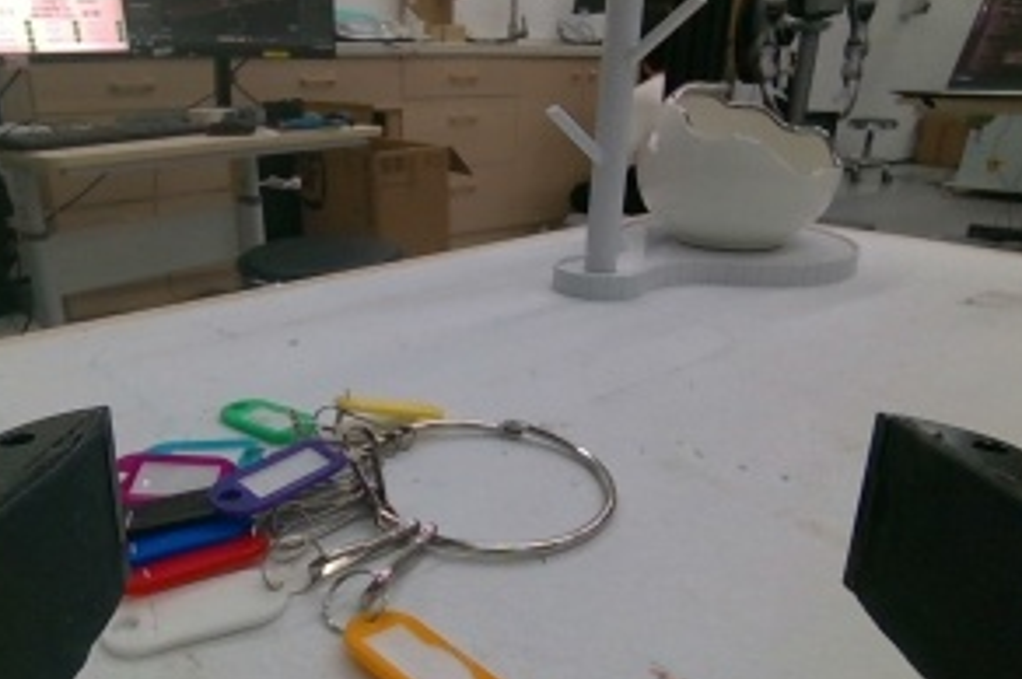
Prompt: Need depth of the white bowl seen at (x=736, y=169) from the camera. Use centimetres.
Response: Approximately 48.2 centimetres

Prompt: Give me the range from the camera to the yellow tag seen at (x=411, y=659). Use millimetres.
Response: Approximately 185 millimetres

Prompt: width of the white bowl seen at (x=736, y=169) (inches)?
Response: Approximately 4.7 inches

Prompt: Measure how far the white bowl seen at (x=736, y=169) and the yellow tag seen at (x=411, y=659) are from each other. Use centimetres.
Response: Approximately 41.9 centimetres

